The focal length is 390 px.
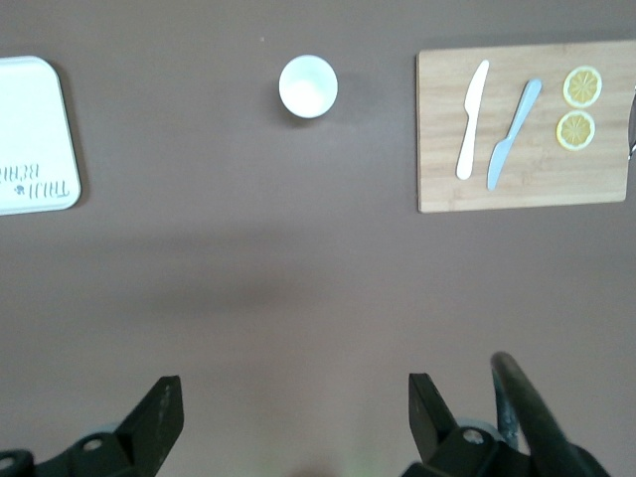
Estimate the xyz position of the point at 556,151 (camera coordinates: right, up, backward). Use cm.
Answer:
(36.3, 13.7, -58.8)

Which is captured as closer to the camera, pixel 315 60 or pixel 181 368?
pixel 315 60

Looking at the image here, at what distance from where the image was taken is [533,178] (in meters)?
0.595

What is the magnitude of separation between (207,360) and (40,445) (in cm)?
33.4

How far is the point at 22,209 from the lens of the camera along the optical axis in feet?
1.936

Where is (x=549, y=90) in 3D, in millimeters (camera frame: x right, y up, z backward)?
(343, 224, -571)

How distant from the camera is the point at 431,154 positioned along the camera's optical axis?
1.918 ft

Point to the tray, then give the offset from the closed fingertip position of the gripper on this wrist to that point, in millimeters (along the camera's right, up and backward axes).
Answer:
[35, 133], offset (-418, 220, -409)

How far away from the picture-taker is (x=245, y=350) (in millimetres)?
643

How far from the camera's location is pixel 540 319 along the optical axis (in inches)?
25.48

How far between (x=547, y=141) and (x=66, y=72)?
73.0 cm

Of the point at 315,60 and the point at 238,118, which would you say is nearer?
the point at 315,60

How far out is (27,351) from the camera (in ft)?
2.076

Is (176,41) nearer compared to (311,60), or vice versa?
(311,60)

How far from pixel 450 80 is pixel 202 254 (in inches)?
18.23

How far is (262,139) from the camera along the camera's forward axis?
1.924 feet

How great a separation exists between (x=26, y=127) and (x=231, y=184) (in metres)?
0.315

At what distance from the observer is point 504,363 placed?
0.119 metres
